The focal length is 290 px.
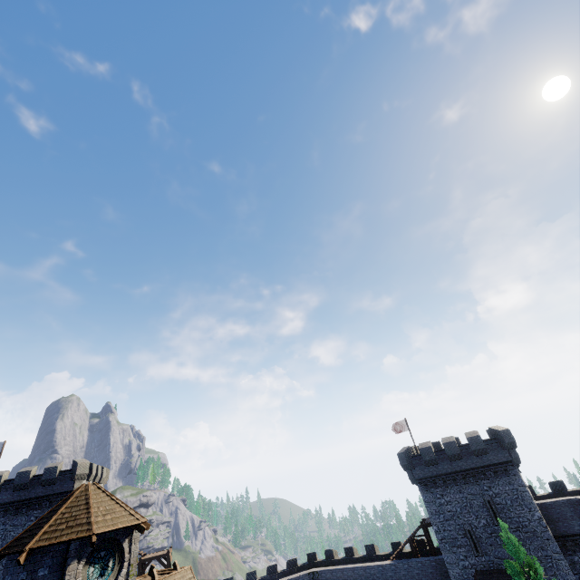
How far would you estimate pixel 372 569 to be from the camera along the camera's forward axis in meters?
33.6

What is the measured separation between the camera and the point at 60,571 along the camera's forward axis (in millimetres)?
12367

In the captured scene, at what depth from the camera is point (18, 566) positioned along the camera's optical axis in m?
12.5

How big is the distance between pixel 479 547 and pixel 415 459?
8470 millimetres

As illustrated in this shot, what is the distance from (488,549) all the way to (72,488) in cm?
4384

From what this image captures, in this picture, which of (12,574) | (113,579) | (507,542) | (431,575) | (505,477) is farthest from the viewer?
(431,575)

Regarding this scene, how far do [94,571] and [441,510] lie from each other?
104 feet

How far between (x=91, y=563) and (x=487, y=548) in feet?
111

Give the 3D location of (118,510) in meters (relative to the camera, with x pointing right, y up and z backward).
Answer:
(-8.95, -11.50, -15.12)

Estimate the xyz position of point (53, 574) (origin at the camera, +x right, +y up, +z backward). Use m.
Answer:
(-10.03, -12.02, -12.27)

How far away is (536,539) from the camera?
26391 millimetres

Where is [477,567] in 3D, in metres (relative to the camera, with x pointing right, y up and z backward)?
(17.76, -26.35, -27.52)

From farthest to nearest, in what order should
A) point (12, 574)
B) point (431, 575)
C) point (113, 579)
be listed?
point (431, 575) > point (113, 579) > point (12, 574)

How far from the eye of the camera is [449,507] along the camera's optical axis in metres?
30.2

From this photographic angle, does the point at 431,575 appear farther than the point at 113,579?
Yes

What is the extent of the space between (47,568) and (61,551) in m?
0.61

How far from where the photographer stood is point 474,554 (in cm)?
2792

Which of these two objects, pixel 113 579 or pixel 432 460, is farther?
pixel 432 460

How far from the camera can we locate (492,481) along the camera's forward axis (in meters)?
29.3

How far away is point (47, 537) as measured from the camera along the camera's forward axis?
1287 centimetres

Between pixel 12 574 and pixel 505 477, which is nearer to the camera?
pixel 12 574

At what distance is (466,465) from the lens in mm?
30484

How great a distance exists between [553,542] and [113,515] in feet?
118
